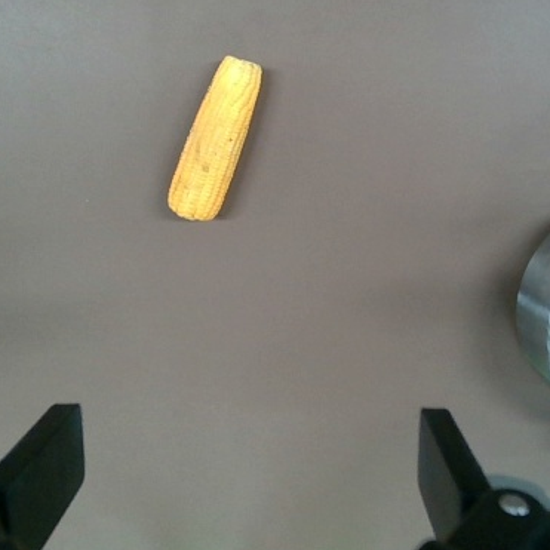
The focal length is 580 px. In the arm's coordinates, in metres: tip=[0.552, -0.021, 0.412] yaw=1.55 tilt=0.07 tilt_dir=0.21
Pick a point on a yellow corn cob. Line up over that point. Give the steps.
Yellow corn cob: at (206, 166)
Spot straight below the gripper: (272, 198)
Offset right in the picture ≈ -0.059 m
Offset up in the picture ≈ 0.037 m
Picture right, in the arm's axes = (cos(yaw), sin(yaw)) = (cos(1.55), sin(1.55)) = (0.021, 1.000)
Picture up, in the arm's axes = (-sin(yaw), cos(yaw)) = (-1.000, 0.021)
Move = offset right * picture right + offset up * picture up = -0.059 * (0.021, 1.000) + 0.037 * (-1.000, 0.021) = (-0.038, -0.058) m
Target = tip + move = (0.552, -0.021) + (-0.038, -0.058) = (0.514, -0.079) m
Length of the move = sqrt((-0.038)^2 + (-0.058)^2) = 0.069 m
Lined up already (within 0.02 m)? 0.069 >= 0.02, so no
